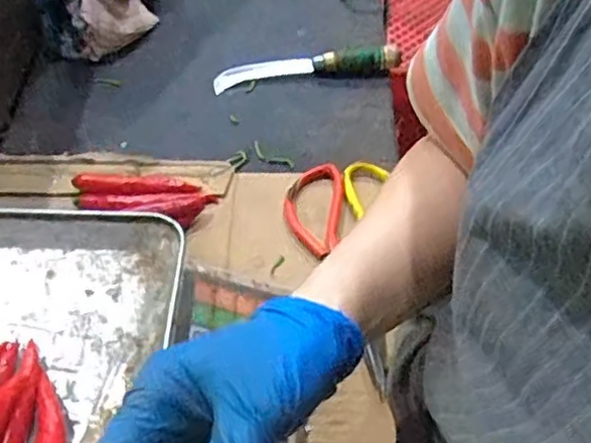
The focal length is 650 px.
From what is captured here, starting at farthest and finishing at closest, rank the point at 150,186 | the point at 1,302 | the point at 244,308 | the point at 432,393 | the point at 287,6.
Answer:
the point at 287,6
the point at 150,186
the point at 244,308
the point at 1,302
the point at 432,393

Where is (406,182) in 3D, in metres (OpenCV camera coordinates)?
(0.070, -0.025, 0.412)

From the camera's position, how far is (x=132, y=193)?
1.940 ft

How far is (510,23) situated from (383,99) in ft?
1.382

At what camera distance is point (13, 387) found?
366 millimetres

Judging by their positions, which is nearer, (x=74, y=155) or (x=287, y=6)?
(x=74, y=155)

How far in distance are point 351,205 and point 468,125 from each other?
0.788 feet

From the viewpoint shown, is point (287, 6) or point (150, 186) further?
point (287, 6)

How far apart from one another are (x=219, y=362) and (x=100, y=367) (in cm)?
14.4

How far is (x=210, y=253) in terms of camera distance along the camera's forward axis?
1.854 feet

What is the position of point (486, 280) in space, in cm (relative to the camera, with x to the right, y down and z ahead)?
(8.5, 2.6, 28.5)

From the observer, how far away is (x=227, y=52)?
2.451 feet

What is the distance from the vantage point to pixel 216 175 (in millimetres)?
622

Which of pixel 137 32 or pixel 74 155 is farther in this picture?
pixel 137 32

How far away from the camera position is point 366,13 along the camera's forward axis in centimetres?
79.7

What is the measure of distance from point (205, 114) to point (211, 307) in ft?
0.933

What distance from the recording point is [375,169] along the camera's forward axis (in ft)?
2.035

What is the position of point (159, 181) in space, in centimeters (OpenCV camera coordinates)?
(-12.5, -3.7, 60.5)

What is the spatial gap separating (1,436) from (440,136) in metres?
0.304

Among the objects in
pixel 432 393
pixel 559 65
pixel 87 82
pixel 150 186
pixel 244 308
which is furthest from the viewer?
pixel 87 82

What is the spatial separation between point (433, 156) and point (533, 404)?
0.652 feet

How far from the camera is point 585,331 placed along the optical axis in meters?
0.241

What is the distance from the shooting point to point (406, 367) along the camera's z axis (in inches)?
17.35
